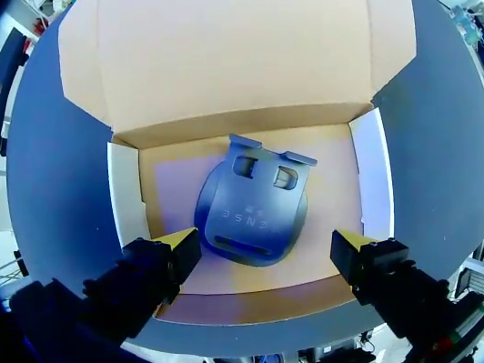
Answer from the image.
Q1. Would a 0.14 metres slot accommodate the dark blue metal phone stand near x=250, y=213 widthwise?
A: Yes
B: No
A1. A

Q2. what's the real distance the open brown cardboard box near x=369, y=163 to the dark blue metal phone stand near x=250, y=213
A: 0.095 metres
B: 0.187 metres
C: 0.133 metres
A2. A

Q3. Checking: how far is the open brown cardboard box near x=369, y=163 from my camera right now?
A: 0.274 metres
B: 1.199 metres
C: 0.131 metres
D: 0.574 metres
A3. C

